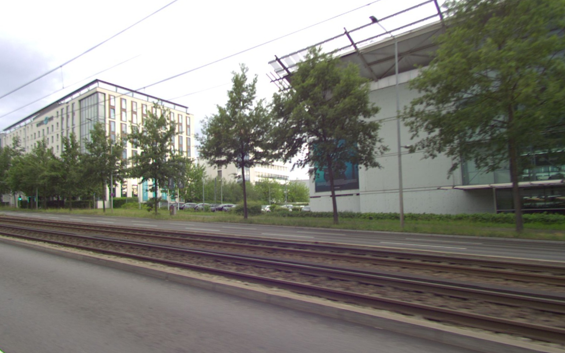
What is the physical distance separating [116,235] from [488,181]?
101 feet

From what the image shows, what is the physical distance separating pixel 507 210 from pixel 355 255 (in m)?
26.0

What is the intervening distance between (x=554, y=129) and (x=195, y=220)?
27.1m

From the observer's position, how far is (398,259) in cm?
1010

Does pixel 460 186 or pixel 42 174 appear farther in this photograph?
pixel 42 174

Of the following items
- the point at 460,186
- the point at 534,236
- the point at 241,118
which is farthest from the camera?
the point at 460,186

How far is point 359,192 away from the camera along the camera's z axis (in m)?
42.2

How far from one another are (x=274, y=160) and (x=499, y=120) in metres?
13.2

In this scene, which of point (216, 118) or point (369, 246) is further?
point (216, 118)

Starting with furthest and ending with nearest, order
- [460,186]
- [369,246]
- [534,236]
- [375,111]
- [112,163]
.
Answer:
1. [112,163]
2. [460,186]
3. [375,111]
4. [534,236]
5. [369,246]

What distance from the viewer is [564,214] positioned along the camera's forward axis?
962 inches

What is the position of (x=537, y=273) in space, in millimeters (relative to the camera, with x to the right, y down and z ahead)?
(5374, 2002, 8389)

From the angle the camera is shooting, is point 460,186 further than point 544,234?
Yes

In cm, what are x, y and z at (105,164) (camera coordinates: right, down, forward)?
(-2338, -152, 4733)

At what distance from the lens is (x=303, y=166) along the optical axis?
2638 centimetres

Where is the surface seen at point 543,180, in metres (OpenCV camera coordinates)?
(19.55, 0.36, 30.18)

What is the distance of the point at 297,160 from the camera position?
27194 millimetres

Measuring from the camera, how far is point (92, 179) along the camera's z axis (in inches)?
1738

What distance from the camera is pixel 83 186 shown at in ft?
179

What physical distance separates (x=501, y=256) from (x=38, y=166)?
237ft

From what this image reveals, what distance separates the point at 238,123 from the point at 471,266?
977 inches

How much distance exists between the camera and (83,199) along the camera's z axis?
6735cm

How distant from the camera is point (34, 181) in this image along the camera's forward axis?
205 feet
